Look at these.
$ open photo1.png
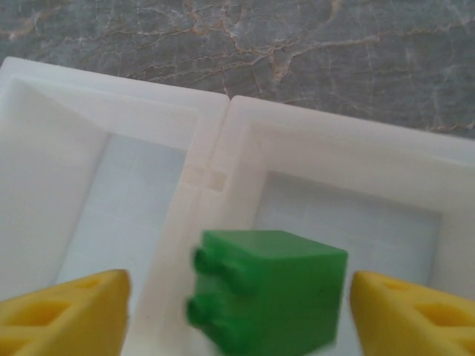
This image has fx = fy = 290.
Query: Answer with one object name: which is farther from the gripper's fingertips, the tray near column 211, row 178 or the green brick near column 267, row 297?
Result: The tray
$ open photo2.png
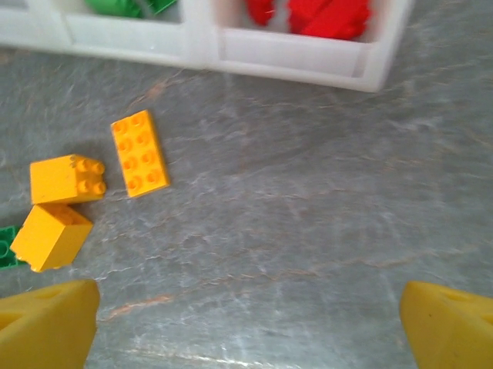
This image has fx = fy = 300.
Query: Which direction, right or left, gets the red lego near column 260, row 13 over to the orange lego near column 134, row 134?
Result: Left
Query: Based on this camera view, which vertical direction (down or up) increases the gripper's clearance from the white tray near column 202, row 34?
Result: Down
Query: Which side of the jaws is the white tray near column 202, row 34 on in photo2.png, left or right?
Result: Left
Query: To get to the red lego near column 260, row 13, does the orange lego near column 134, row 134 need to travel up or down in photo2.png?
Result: Up
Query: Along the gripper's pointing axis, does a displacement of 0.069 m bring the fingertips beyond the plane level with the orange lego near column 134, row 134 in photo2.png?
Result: No
